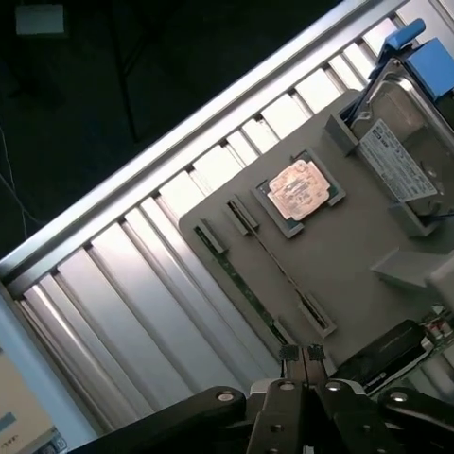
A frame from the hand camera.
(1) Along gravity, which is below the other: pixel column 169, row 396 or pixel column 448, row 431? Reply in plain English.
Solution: Pixel column 169, row 396 is lower.
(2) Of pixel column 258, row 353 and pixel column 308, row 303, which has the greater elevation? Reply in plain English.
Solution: It's pixel column 308, row 303.
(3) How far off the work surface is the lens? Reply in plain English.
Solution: The camera is at 346mm.
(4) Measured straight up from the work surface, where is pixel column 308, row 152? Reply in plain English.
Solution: It's 20mm up.
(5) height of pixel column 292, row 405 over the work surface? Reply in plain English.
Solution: Its height is 253mm.
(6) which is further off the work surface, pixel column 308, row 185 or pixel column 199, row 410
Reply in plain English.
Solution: It's pixel column 199, row 410.
